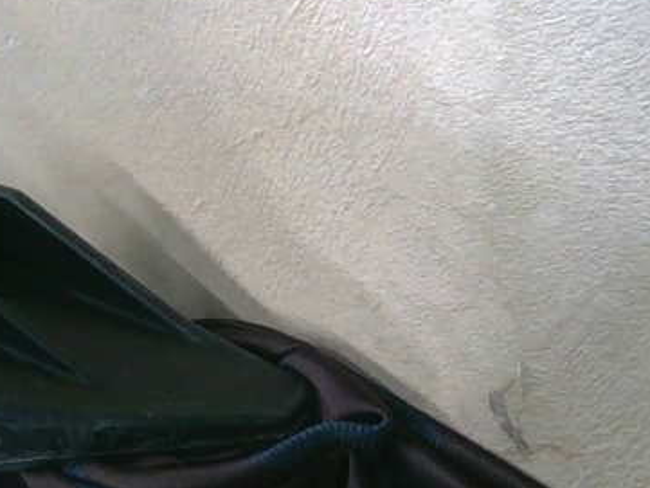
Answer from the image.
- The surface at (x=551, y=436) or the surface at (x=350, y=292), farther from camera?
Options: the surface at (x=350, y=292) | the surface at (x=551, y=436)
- the surface at (x=350, y=292)
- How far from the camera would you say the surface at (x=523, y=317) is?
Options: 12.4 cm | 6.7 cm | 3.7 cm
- 12.4 cm
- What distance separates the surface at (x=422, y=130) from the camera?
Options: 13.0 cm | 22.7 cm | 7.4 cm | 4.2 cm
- 13.0 cm
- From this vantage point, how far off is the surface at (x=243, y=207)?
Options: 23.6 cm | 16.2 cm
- 16.2 cm
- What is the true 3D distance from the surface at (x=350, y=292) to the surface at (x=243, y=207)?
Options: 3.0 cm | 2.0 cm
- 3.0 cm
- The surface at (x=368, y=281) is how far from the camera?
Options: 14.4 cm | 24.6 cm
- 14.4 cm
